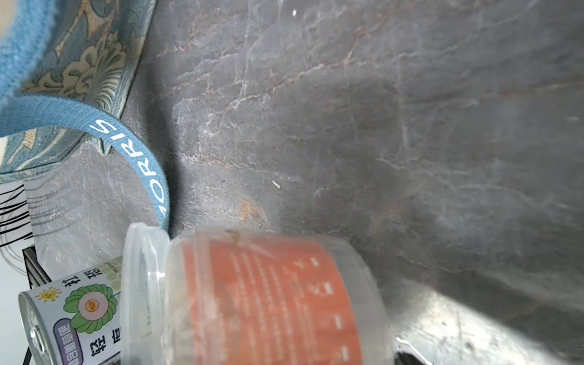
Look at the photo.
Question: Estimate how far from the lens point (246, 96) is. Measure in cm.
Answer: It's roughly 15.0cm from the lens.

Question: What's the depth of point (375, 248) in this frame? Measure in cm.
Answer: Roughly 12.5cm.

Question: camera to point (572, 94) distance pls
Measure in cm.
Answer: Around 8.8cm.

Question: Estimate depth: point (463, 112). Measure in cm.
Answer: The depth is 10.2cm.

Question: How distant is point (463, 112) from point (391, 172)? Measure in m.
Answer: Approximately 0.029m.

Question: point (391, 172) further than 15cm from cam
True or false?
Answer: False.

